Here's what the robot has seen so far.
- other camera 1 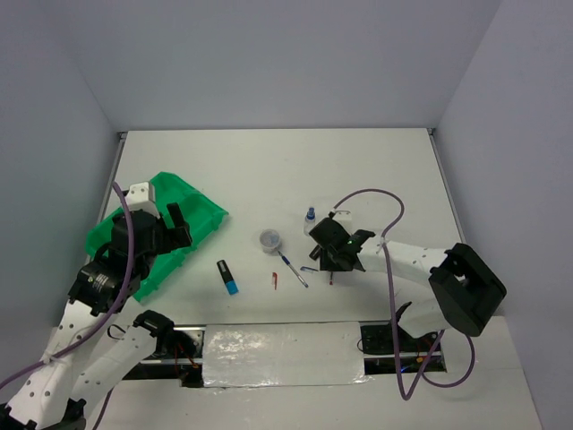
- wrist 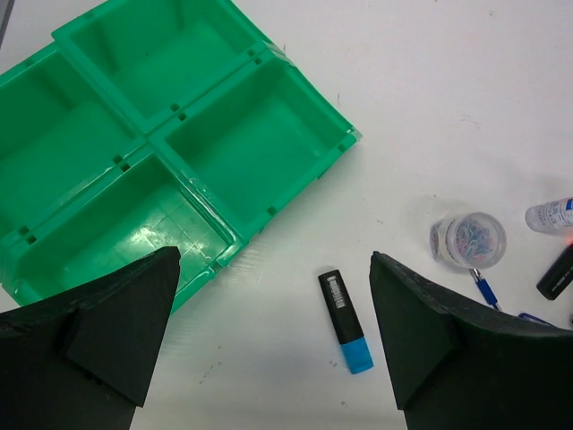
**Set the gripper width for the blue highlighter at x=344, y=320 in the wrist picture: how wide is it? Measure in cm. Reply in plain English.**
The span of the blue highlighter at x=344, y=320 in the wrist picture from edge to edge is 2.6 cm.

